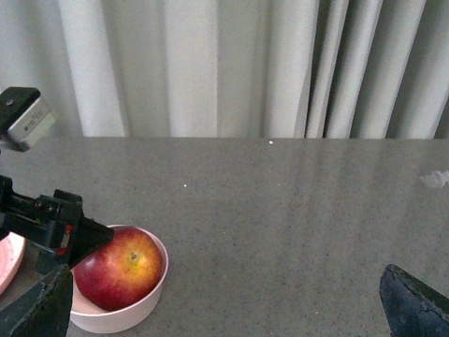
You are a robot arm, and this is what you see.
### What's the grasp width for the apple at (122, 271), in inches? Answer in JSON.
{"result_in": 3.2}

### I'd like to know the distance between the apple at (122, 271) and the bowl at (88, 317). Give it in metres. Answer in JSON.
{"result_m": 0.050}

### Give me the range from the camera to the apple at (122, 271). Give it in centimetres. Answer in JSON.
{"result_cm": 34.6}

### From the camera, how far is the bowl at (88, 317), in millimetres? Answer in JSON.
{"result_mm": 338}

